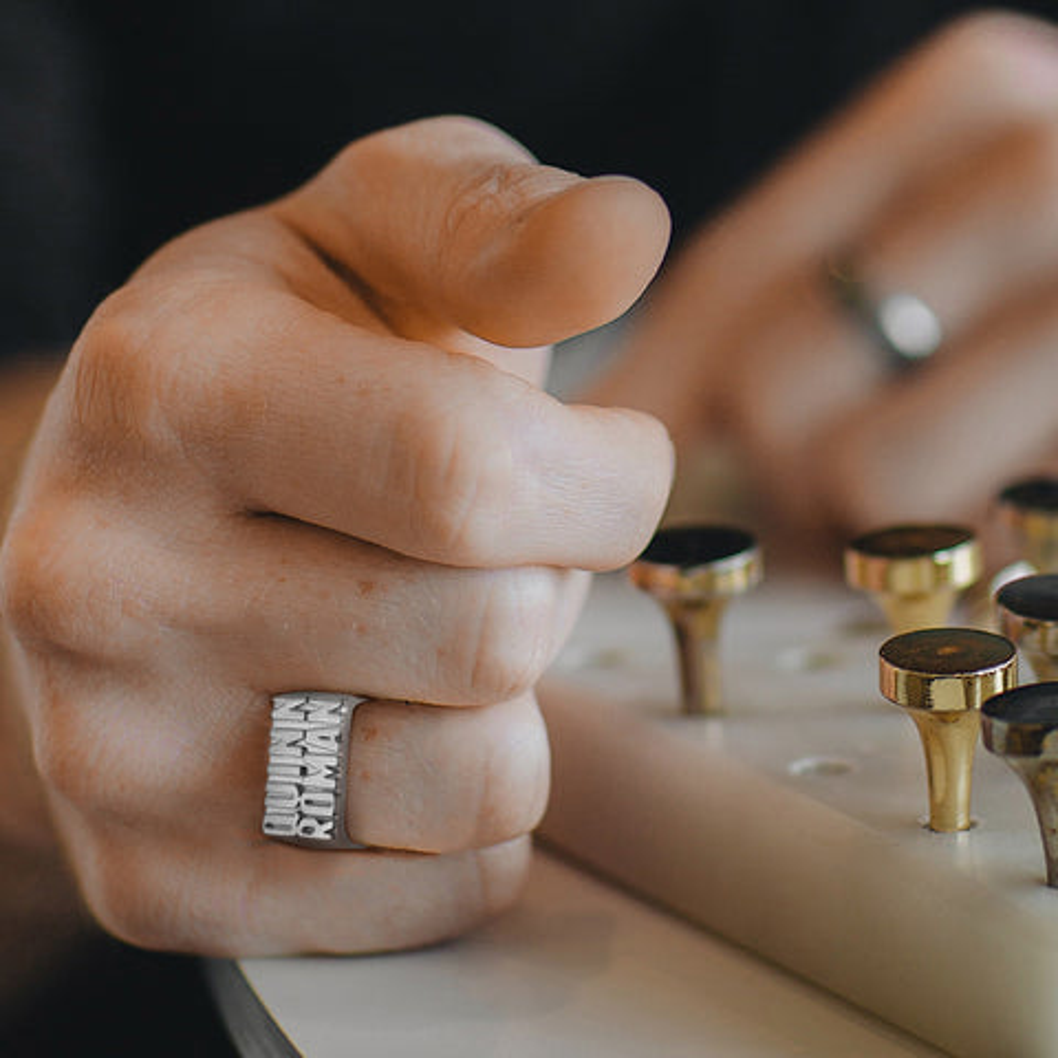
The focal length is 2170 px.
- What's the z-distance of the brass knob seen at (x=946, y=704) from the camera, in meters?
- 0.288 meters.
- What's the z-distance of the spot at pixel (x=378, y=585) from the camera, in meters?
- 0.299 meters.
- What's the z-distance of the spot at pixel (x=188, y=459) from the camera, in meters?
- 0.296 meters.
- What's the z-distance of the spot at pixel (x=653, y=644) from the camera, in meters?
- 0.387 meters.
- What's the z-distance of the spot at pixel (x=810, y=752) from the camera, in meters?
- 0.331 meters.
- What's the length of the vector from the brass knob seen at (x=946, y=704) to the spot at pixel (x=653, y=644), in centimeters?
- 10.5 centimeters.
